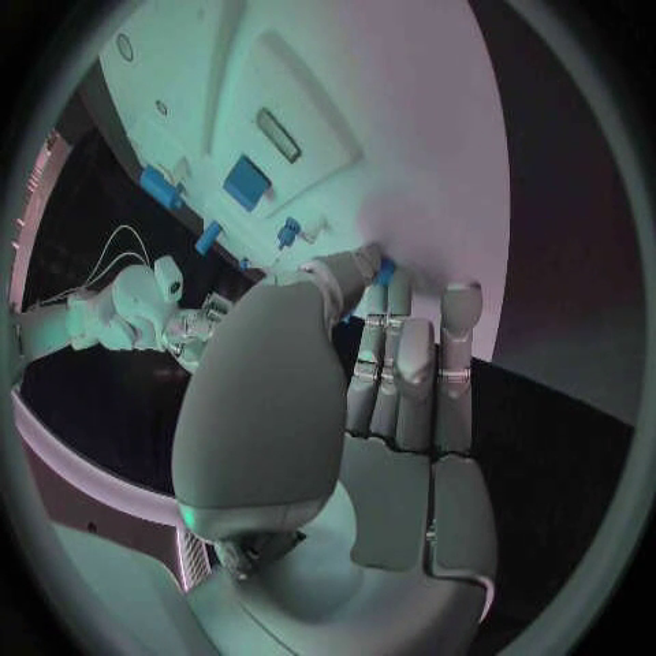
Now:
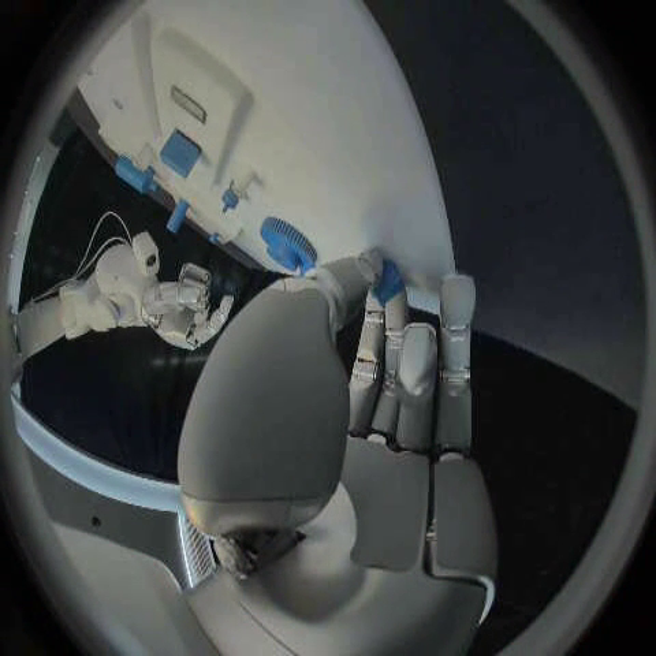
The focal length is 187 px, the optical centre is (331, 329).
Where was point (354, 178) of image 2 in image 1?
[438, 251]
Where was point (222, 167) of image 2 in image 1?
[286, 204]
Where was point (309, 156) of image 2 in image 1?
[400, 223]
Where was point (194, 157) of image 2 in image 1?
[261, 191]
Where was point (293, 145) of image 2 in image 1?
[387, 209]
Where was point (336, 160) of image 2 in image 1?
[427, 234]
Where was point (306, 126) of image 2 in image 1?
[410, 200]
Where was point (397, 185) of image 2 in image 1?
[473, 265]
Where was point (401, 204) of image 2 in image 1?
[471, 278]
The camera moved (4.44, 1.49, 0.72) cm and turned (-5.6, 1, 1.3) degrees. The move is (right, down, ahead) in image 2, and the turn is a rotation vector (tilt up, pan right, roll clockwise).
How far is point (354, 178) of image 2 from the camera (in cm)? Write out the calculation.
Match in image 1: (438, 251)
Lens distortion: too large to triangulate
Estimated depth: about 7.8 cm
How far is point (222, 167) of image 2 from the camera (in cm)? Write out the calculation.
Match in image 1: (286, 204)
Lens distortion: too large to triangulate
Estimated depth: about 10.3 cm
